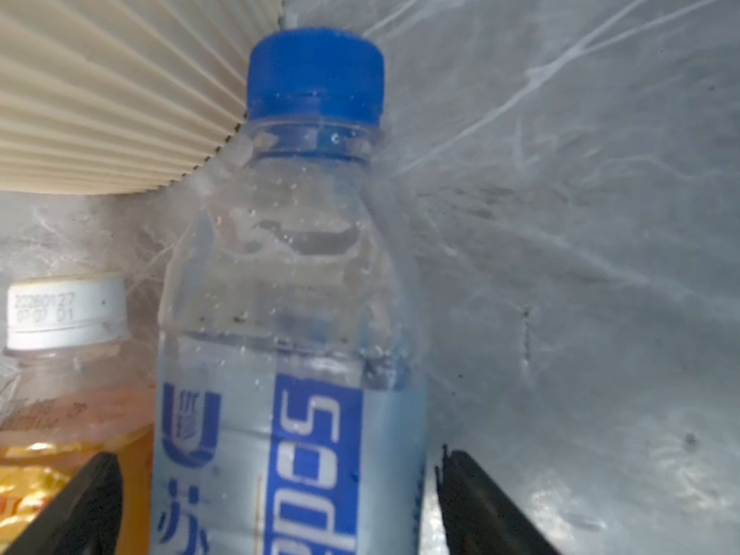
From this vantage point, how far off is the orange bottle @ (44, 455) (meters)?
approximately 0.092m
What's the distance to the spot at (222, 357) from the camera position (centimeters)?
approximately 8.3cm
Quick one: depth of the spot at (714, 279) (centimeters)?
approximately 12.5cm
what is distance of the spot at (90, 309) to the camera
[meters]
approximately 0.106m
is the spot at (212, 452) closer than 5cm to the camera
no
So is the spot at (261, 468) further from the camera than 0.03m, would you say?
yes
